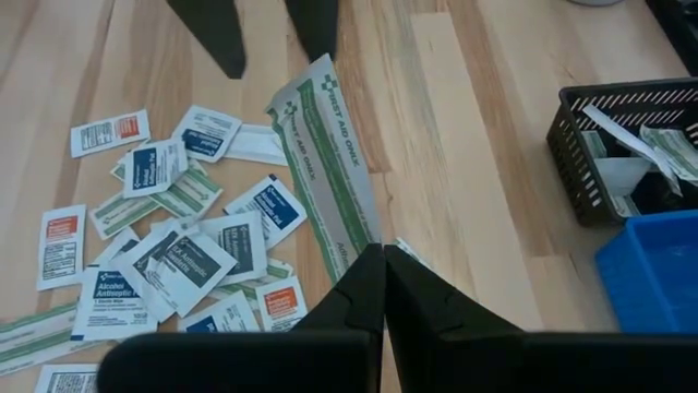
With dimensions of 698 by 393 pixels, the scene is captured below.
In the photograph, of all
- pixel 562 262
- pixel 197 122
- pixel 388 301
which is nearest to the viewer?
pixel 388 301

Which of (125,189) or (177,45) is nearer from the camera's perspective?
(125,189)

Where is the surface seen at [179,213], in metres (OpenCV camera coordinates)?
(-0.134, 0.012, 0.278)

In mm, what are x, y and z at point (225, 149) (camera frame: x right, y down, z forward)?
(-106, -42, 303)

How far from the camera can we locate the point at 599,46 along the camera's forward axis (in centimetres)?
36.6

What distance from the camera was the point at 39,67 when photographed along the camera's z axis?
1.089 ft

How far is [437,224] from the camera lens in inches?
11.18

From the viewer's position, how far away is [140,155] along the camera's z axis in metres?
0.296

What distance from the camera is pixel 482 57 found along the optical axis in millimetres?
355

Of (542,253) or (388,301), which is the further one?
(542,253)

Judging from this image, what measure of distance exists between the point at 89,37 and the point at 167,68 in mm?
92

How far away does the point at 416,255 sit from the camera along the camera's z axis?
0.893ft

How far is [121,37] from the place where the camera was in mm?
350

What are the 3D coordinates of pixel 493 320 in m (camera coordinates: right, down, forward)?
(0.025, 0.022, 0.062)

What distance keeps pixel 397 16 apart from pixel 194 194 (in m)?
0.274

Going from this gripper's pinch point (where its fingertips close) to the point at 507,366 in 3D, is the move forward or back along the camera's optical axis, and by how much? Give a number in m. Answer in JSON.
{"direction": "back", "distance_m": 0.071}

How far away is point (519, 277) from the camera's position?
0.269 meters

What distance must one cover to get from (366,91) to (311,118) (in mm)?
225

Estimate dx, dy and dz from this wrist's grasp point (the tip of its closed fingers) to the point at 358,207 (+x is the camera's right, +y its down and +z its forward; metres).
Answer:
(-0.008, -0.015, 0.010)

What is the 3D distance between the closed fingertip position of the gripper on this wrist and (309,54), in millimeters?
72

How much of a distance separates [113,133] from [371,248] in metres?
0.302

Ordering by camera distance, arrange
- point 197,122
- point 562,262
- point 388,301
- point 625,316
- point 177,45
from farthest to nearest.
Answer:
point 177,45
point 197,122
point 562,262
point 625,316
point 388,301

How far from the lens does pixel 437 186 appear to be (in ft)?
0.977

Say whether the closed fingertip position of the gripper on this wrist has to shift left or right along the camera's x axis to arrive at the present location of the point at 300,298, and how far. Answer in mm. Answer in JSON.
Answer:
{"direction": "left", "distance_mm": 46}

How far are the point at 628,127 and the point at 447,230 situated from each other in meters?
0.197

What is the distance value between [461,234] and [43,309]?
1.025 ft
